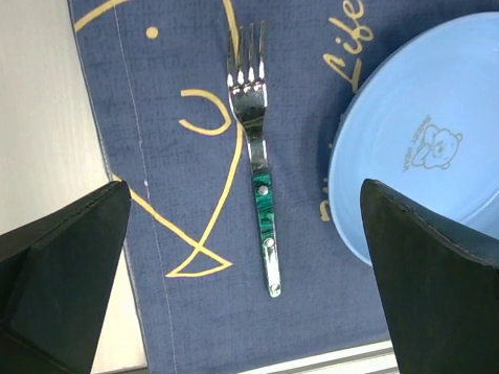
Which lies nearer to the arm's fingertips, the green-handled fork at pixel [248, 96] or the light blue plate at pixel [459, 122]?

the green-handled fork

